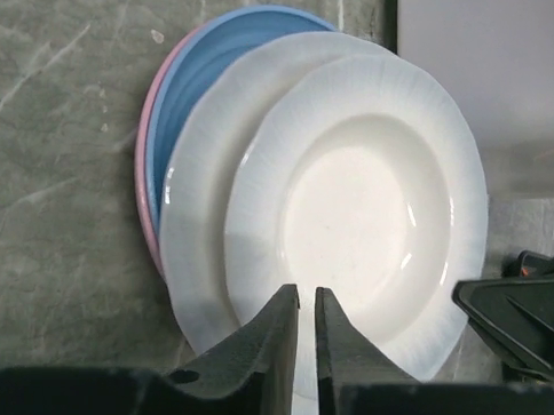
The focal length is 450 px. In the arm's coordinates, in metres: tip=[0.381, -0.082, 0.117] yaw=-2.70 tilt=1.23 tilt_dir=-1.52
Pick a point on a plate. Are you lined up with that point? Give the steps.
Plate: pixel (357, 199)
Where the gripper would land, going straight down: (220, 299)
Gap right in the image ≈ 0.082 m
Gap up in the image ≈ 0.059 m
Image right, in the arm's axes = (cos(yaw), sin(yaw)) = (cos(-2.70), sin(-2.70)) = (-0.904, -0.427)
Image up, in the arm's axes = (-sin(yaw), cos(yaw)) = (0.427, -0.904)
Move = gap right × image right + gap up × image up = 0.082 × (-0.904, -0.427) + 0.059 × (0.427, -0.904) = (-0.049, -0.088) m
New position = tip + move = (0.381, -0.082) + (-0.049, -0.088) = (0.332, -0.170) m
Length of the move = √((-0.049)² + (-0.088)²) = 0.101 m
Lined up (within 0.02 m)? 0.101 ≥ 0.02, so no
